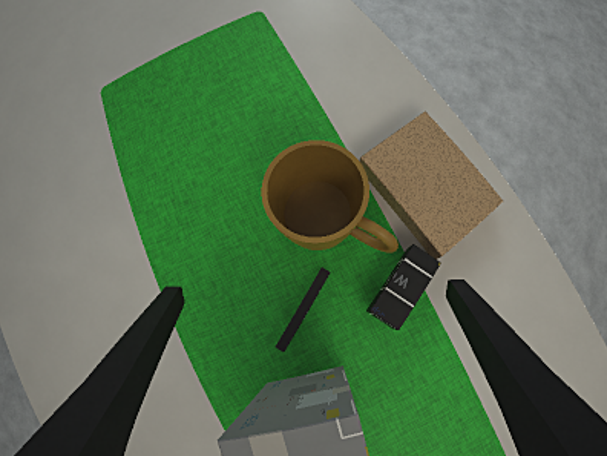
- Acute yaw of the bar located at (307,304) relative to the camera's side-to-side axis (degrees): 60
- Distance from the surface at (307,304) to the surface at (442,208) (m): 0.161
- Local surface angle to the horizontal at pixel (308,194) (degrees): 1
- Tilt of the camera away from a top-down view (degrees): 13
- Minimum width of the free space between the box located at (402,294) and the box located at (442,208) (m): 0.007
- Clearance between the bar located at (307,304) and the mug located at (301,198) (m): 0.016
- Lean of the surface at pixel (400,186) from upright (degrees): 90
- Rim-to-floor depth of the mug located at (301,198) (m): 0.075
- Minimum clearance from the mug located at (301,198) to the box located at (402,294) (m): 0.013
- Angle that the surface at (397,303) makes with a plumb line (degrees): 90
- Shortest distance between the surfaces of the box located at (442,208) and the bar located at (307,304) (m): 0.091
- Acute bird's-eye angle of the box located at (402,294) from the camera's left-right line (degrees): 54
